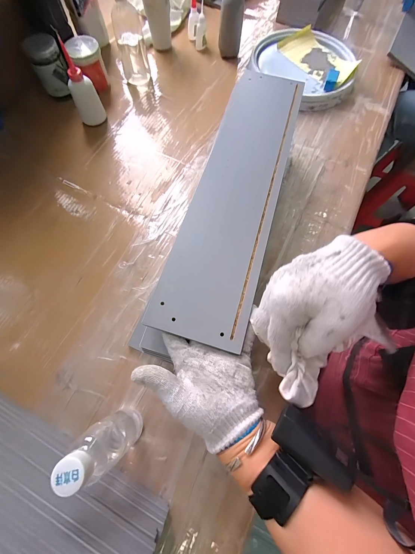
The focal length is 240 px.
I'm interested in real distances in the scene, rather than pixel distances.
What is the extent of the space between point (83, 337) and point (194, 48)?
939mm

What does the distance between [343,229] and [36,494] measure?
0.651 metres

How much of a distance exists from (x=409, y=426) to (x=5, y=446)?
1.399ft

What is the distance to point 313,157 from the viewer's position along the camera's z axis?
619mm

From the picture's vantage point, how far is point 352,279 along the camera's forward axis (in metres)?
0.202

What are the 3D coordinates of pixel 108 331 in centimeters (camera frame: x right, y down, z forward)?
(-18.6, 10.3, 45.8)

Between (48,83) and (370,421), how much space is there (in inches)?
38.20

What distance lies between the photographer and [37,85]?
2.101 ft

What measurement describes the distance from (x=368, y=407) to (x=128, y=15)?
933mm

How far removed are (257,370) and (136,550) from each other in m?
0.269

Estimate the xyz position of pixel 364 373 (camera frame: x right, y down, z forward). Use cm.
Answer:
(20.3, 12.4, 31.5)

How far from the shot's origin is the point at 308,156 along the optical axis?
62.1 cm

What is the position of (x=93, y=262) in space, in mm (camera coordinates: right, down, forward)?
(-243, -31, 517)

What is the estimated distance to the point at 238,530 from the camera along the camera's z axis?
0.360m

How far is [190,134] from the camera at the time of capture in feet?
2.136

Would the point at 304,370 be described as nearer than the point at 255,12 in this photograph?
Yes

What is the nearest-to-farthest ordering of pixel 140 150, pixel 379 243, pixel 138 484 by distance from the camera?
pixel 379 243
pixel 138 484
pixel 140 150

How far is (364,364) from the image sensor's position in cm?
31.9

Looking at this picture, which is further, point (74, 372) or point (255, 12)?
point (255, 12)

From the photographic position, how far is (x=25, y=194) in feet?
2.200

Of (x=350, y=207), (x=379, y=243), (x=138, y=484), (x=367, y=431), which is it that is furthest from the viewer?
(x=350, y=207)

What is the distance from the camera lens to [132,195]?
0.570 m

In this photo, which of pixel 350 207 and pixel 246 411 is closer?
pixel 246 411
